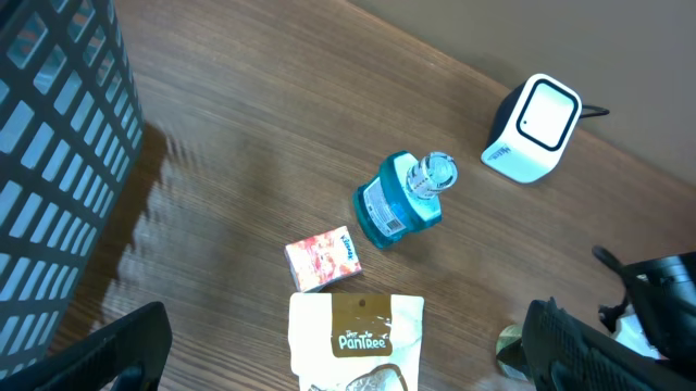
**Question:** left/right distance from the fingertips to the blue mouthwash bottle
Roughly is fine.
**Answer:** right 4 centimetres

**Question:** What is the depth gap between the gripper fingertips and the blue mouthwash bottle, along the approach direction only? Roughly is fine.
**Answer:** 22 centimetres

